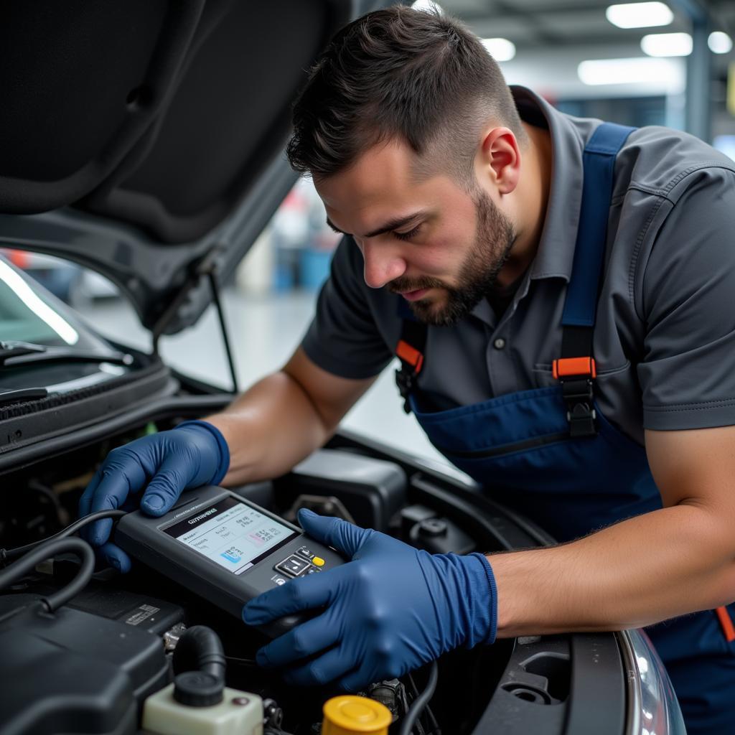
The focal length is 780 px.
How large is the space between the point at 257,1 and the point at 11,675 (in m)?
1.00

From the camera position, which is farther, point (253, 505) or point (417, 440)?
point (417, 440)

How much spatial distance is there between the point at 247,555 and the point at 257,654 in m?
0.11

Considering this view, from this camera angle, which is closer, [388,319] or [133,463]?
[133,463]

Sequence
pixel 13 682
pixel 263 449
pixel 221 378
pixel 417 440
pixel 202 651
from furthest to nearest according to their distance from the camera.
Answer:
pixel 221 378
pixel 417 440
pixel 263 449
pixel 202 651
pixel 13 682

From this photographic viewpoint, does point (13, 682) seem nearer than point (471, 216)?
Yes

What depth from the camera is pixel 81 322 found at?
4.76ft

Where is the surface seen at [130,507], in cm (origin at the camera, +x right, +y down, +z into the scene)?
(-30, 18, 99)

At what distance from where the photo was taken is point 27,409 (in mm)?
1002

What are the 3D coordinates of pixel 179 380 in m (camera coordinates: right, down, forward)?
(-0.40, 0.03, 1.64)

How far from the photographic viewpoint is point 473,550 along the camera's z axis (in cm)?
116

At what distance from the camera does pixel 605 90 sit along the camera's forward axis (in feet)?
35.4

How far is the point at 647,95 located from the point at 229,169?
10.5 m

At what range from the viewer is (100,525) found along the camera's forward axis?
866mm

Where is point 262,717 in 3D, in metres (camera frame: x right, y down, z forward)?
(-0.09, 0.29, 0.66)

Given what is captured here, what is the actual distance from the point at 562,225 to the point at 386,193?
0.29 meters

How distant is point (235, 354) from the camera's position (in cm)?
539

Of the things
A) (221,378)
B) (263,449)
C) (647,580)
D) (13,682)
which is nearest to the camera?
(13,682)

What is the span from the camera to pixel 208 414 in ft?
4.70

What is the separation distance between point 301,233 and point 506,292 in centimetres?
901

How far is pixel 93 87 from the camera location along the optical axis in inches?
42.8

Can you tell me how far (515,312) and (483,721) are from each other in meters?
0.59

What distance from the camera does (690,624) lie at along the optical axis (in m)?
1.12
